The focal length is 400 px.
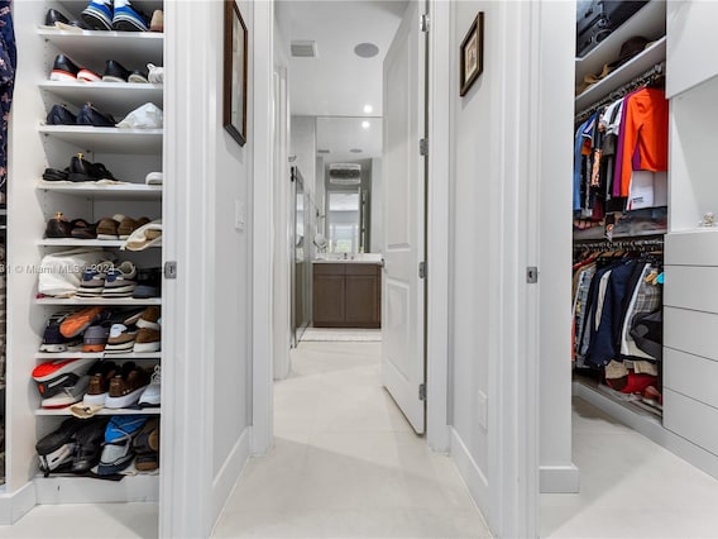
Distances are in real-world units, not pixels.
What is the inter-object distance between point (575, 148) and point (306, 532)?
94.0 inches

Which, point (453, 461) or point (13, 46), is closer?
point (13, 46)

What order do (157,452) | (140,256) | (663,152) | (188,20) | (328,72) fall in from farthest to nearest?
1. (328,72)
2. (663,152)
3. (140,256)
4. (157,452)
5. (188,20)

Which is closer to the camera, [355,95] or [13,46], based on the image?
[13,46]

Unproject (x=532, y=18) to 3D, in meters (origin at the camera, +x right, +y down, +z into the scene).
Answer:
(0.50, -0.72, 1.13)

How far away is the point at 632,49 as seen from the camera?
2.15 metres

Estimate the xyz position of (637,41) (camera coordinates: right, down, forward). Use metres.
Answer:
(1.50, -1.23, 2.14)

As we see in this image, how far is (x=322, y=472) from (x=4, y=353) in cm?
121

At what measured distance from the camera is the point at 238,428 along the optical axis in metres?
1.64

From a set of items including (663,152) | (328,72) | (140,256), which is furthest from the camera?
(328,72)

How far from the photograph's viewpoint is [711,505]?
1.44m

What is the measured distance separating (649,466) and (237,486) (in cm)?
173

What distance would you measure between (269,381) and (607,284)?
175cm

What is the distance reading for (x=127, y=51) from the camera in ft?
4.85

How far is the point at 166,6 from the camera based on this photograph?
112 centimetres

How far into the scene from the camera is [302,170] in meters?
4.88

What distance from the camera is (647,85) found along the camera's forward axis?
6.71 ft

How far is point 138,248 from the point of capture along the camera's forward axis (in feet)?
4.41

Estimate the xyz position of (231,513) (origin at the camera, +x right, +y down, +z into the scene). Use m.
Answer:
(-0.44, 0.84, 1.36)

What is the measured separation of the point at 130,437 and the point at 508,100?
1707 millimetres

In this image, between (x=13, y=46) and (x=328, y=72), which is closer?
(x=13, y=46)

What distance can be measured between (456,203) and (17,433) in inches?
71.8

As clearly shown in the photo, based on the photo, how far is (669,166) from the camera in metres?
1.88
